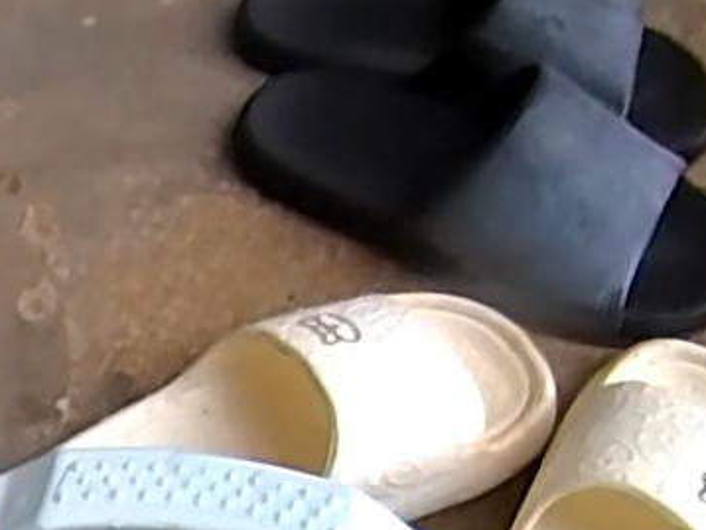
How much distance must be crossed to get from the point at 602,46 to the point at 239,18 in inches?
8.26

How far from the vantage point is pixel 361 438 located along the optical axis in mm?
458

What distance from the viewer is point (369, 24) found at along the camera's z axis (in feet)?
2.208

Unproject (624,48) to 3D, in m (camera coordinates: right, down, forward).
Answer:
(0.135, -0.108, 0.601)

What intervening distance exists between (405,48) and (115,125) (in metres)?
0.166

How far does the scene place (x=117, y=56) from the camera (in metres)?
0.680

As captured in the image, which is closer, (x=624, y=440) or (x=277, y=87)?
(x=624, y=440)

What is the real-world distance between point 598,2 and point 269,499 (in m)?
0.365

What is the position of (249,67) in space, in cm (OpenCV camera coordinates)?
(-6.0, -11.3, 66.9)

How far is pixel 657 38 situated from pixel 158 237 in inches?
11.88

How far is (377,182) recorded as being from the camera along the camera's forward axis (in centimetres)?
57.3

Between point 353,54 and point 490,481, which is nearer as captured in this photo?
point 490,481

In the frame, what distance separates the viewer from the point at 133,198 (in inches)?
24.21

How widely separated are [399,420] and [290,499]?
0.137m

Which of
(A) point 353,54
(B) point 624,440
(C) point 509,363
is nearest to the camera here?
(B) point 624,440

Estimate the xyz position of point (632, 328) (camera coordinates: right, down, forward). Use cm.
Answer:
(12.9, 3.0, 54.8)

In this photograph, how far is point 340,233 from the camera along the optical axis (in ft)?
1.965

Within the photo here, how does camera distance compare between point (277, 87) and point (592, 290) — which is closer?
point (592, 290)

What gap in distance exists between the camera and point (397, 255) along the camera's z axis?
58.5 cm

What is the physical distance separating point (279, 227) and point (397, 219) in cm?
7.4

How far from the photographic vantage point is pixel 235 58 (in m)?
0.675

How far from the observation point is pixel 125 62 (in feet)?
2.220

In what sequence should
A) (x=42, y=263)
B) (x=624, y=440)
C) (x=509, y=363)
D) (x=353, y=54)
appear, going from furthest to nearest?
(x=353, y=54) → (x=42, y=263) → (x=509, y=363) → (x=624, y=440)
